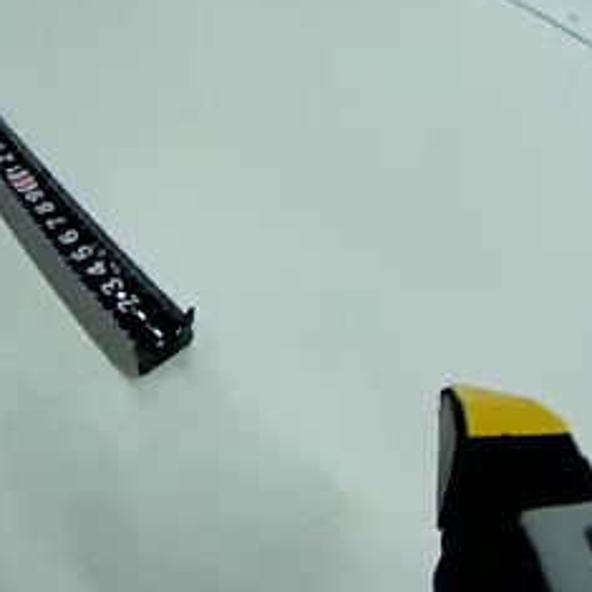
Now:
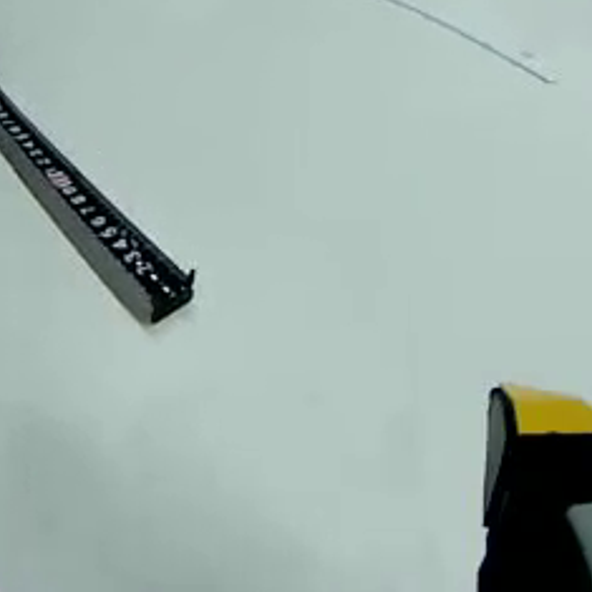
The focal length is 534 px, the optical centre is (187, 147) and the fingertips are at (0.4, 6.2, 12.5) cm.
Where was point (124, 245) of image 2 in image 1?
[102, 270]
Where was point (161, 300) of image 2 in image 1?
[149, 347]
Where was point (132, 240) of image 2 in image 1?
[112, 263]
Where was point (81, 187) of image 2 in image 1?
[50, 191]
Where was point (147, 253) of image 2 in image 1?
[131, 281]
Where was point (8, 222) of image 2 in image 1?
out of view
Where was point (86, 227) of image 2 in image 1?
[52, 246]
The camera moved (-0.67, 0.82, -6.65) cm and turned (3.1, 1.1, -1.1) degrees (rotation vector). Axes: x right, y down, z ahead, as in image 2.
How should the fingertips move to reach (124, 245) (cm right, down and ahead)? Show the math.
Same point in image 1: (102, 270)
Lens distortion: small
Without the rotation = (102, 270) rotated by (-3.1, -1.1, 1.1) degrees = (88, 300)
Shift in y = 300 - 245 = 55 px
Pixels from centre = 300 - 147 = 153 px
Depth = (focal length * move down - pixels from centre * move ahead) / shift = (534 * 0.82 - 153 * (-6.65)) / 55 = (437.88 - (-1017.45)) / 55 = 1455.33 / 55 = 26.5 cm
Right of the camera ~ -3.2 cm
Down from the camera ~ 5.0 cm
From the fingertips = (right, down, depth) - fingertips = (-3.2, 5.0, 26.5) - (0.4, 6.2, 12.5) = (-3.6, -1.2, 14.0) cm
Between the fingers? no
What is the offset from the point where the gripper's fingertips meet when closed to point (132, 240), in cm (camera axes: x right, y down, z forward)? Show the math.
Same point in image 1: (112, 263)
Lens distortion: small
Without the rotation = (112, 263) rotated by (-3.1, -1.1, 1.1) degrees = (98, 292)
Shift in y = 292 - 240 = 52 px
Pixels from centre = 292 - 147 = 145 px
Depth = (focal length * move down - pixels from centre * move ahead) / shift = (534 * 0.82 - 145 * (-6.65)) / 52 = (437.88 - (-964.25)) / 52 = 1402.13 / 52 = 27.0 cm
Right of the camera = (x - centre x) * depth / focal length = (132 - 187) * 27.0 / 534 = -2.8 cm
Down from the camera = (y - centre y) * depth / focal length = (240 - 147) * 27.0 / 534 = 4.7 cm
From the fingertips = (right, down, depth) - fingertips = (-2.8, 4.7, 27.0) - (0.4, 6.2, 12.5) = (-3.2, -1.5, 14.5) cm
Between the fingers? no
